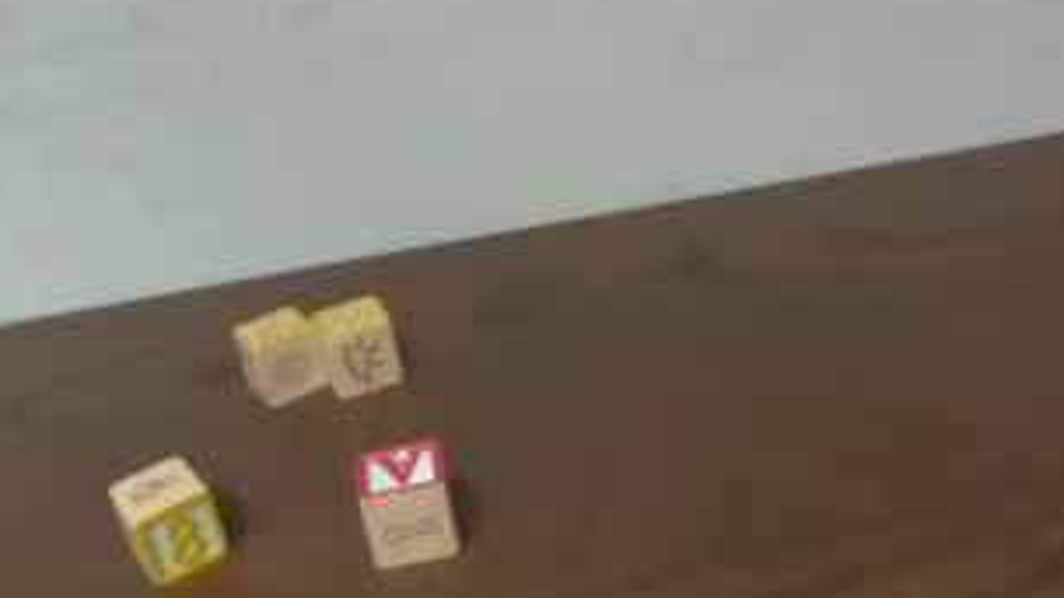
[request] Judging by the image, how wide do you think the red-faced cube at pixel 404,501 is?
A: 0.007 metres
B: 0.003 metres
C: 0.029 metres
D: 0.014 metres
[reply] C: 0.029 metres
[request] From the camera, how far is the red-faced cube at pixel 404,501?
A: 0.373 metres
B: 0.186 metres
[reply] A: 0.373 metres
